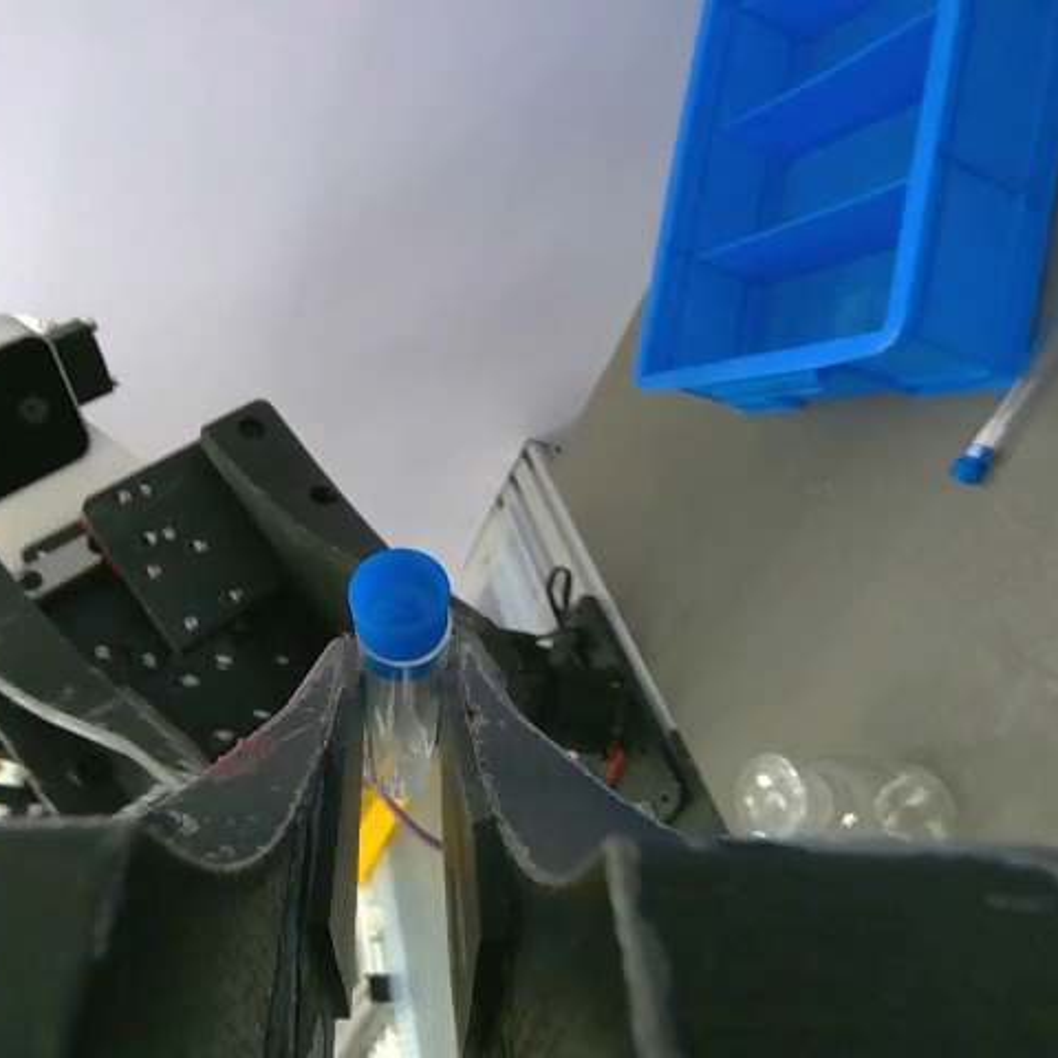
- one word, left or right: which side of the blue bin seen at [814, 285] is the blue cap seen at [397, 594] on in the picture? Return JSON.
- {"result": "left"}
- Against the blue cap seen at [397, 594], is the blue bin seen at [814, 285] farther from or nearer to the camera? Reply farther or closer. Return JSON.
- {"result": "farther"}
- Hey, quick question: would the blue cap seen at [397, 594] be narrow enough for the gripper if the fingers open to 2.8 centimeters? Return JSON.
- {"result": true}
- To get the blue cap seen at [397, 594] onto the blue bin seen at [814, 285], is the required image direction down or up? Return JSON.
- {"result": "up"}
